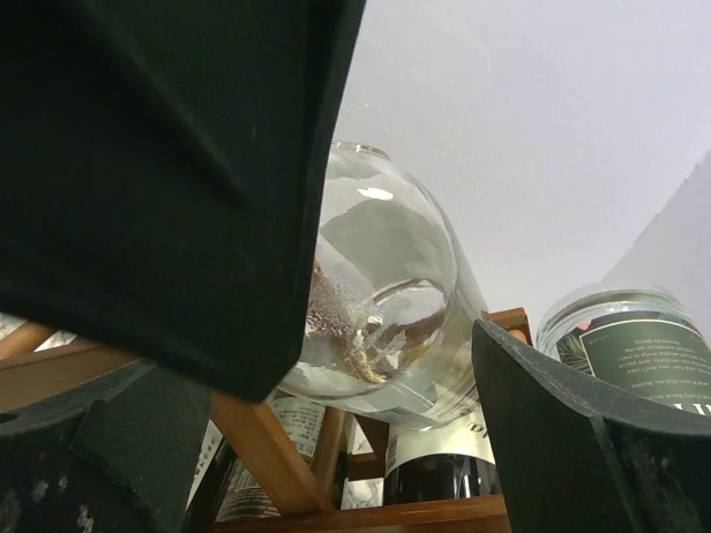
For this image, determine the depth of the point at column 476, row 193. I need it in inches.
The depth is 22 in.
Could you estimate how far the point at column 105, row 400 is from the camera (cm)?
9 cm, roughly.
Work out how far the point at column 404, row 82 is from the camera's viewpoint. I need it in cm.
It's roughly 50 cm from the lens.
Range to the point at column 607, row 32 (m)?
Depth: 0.48 m.
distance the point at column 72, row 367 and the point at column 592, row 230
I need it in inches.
approx 24 in
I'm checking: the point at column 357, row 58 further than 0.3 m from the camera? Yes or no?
yes
